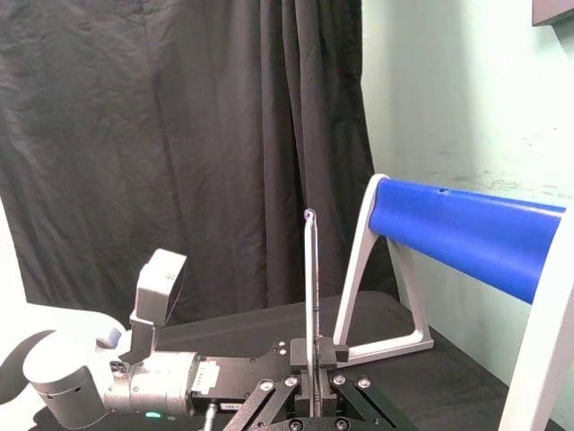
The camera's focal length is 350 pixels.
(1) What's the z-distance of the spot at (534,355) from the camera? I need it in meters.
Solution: 0.227
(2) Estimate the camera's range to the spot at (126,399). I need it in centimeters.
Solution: 31.0
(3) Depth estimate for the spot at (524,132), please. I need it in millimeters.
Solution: 678
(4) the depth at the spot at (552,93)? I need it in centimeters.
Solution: 61.3
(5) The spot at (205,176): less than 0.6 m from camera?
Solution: No
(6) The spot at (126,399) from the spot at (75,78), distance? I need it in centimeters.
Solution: 120.4
